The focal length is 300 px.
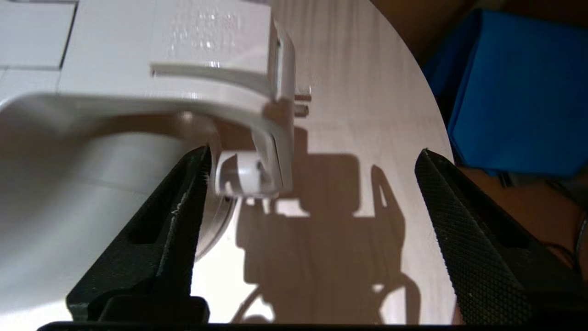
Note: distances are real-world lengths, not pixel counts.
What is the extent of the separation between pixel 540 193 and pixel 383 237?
566mm

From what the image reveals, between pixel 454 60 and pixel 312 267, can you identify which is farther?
pixel 454 60

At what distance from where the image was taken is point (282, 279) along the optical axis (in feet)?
0.70

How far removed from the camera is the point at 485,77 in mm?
450

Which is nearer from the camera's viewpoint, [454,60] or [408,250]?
[408,250]

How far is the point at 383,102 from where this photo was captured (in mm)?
260

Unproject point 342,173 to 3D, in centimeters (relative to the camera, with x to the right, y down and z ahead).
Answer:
(3.7, 0.5, 24.0)

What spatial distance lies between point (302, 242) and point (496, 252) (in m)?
0.16

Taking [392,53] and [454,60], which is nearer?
[392,53]

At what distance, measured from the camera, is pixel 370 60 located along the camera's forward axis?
272mm

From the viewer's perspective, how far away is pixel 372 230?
229mm

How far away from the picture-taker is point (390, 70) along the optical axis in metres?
0.27

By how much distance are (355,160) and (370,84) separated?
73 mm

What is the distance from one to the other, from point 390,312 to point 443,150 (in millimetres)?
137

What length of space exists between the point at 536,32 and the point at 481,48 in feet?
0.29

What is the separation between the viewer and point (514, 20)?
0.45 metres

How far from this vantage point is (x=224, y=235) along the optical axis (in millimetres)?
221

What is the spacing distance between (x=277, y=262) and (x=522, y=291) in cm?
17.0

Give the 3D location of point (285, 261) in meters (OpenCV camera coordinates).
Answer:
(-0.008, 0.069, 0.218)

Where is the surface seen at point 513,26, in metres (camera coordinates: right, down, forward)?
(0.329, -0.215, 0.447)

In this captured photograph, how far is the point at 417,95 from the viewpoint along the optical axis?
0.27 metres
